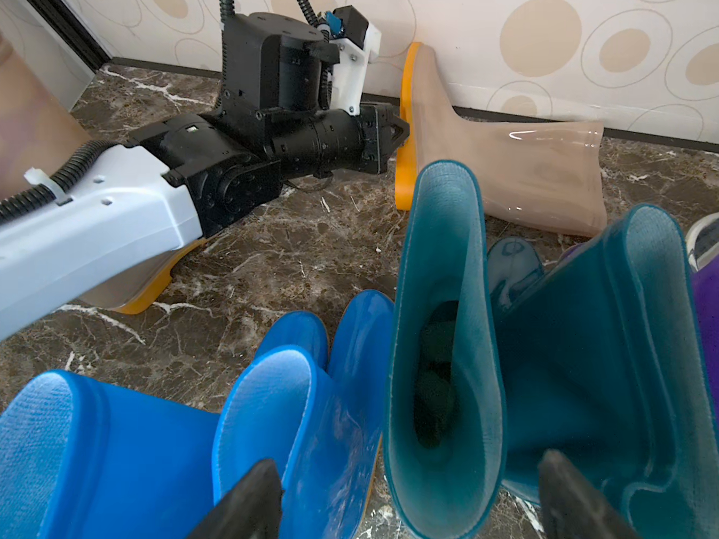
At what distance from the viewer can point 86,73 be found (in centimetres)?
74.8

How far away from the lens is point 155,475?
0.205 meters

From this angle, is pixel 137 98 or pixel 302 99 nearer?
pixel 302 99

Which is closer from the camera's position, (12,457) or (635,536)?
(635,536)

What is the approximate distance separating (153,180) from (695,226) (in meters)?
0.585

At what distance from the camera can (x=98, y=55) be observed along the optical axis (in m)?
0.729

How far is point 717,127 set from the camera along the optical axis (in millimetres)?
462

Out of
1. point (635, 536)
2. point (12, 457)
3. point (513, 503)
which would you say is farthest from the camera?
point (513, 503)

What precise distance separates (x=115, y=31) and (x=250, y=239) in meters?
0.471

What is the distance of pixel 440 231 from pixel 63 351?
52.3 centimetres

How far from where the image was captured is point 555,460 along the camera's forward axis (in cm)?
8.1

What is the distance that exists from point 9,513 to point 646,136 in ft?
2.412

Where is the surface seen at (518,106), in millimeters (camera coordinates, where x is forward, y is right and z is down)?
(552, 260, -248)

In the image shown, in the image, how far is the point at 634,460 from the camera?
0.502ft

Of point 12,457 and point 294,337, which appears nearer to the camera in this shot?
point 12,457

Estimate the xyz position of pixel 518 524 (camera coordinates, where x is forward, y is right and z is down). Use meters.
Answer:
(0.345, 0.163, 0.242)

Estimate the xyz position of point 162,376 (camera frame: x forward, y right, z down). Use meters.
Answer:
(0.468, -0.231, 0.120)

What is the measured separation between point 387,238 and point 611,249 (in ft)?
1.088

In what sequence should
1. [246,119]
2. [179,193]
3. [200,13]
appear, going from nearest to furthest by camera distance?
1. [179,193]
2. [246,119]
3. [200,13]

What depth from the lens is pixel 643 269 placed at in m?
0.161

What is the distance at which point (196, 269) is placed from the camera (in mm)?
518

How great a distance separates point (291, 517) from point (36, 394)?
129 millimetres

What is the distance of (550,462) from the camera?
82mm
